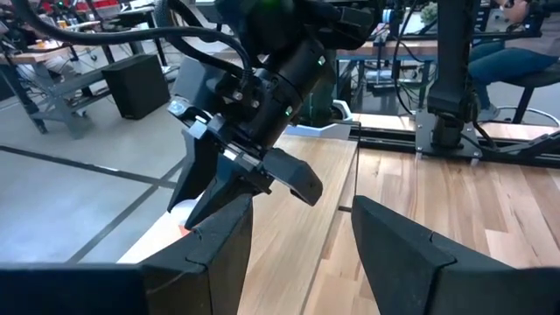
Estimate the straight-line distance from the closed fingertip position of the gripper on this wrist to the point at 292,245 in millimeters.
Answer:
184

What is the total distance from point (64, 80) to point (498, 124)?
3710mm

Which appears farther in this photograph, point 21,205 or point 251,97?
point 21,205

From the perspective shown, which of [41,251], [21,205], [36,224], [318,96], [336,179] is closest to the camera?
[336,179]

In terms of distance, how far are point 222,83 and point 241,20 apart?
0.179 feet

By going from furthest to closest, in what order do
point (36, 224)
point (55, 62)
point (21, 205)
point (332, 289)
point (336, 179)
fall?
point (55, 62) > point (21, 205) > point (36, 224) > point (332, 289) > point (336, 179)

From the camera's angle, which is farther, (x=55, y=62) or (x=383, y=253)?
(x=55, y=62)

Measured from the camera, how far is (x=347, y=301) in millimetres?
376

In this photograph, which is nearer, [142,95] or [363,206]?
[363,206]

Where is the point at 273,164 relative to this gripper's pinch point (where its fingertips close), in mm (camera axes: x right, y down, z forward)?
(-18, -15, 143)

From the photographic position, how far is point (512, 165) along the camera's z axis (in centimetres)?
56.6

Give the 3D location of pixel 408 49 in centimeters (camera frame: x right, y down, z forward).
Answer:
(62.8, -55.0, 140.0)

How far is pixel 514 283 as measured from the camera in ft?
0.140

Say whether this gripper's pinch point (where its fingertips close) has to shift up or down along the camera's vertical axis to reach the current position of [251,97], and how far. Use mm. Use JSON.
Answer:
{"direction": "up", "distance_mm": 75}

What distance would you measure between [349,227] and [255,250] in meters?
0.246

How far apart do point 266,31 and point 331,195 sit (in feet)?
0.633

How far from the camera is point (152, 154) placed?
2472mm

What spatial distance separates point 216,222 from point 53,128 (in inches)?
160.79

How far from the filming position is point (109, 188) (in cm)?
211.9

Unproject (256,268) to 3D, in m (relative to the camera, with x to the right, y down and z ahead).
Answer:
(-0.023, 0.101, 0.264)

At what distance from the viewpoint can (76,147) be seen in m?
2.744

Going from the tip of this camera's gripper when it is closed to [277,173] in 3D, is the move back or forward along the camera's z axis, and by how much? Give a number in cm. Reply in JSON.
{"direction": "forward", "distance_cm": 14.0}

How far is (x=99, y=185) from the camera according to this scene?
7.143 ft

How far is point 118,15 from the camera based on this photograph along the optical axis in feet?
11.095

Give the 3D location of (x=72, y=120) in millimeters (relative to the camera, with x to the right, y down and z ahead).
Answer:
(-2173, -411, 2908)

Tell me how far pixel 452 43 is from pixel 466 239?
329 millimetres

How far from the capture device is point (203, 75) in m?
0.250
